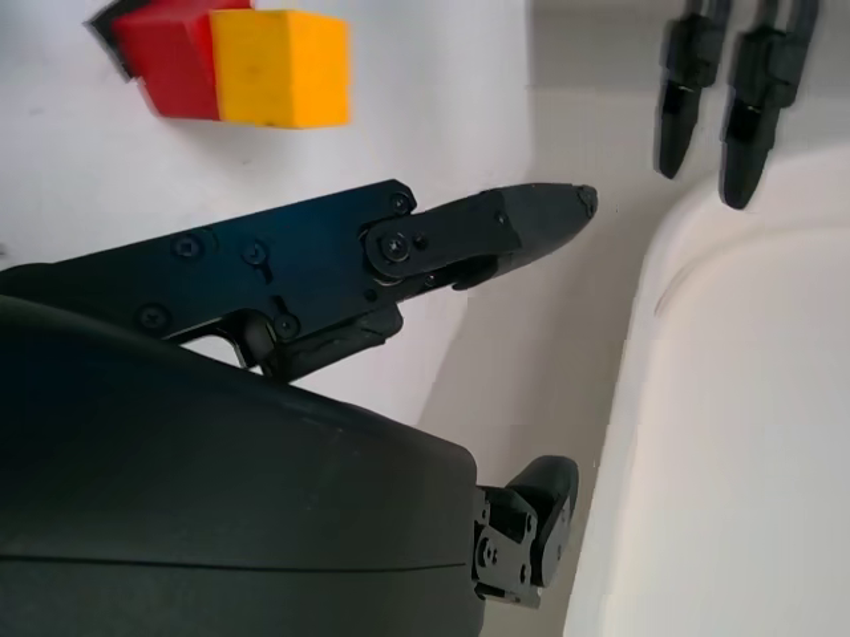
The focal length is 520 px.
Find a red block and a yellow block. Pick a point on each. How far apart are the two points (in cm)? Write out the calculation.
Red block: at (166, 60), depth ≈ 25.5 cm
Yellow block: at (282, 68), depth ≈ 23.7 cm
Gap in the image plane ≈ 6.4 cm
Depth gap = 25.5 - 23.7 = 1.8 cm
Straight-line distance = sqrt(gap in the image plane^2 + depth gap^2) = sqrt(6.4^2 + 1.8^2) = 6.6 cm
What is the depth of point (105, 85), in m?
0.259
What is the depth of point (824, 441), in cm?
57.0
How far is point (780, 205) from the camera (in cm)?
75.7
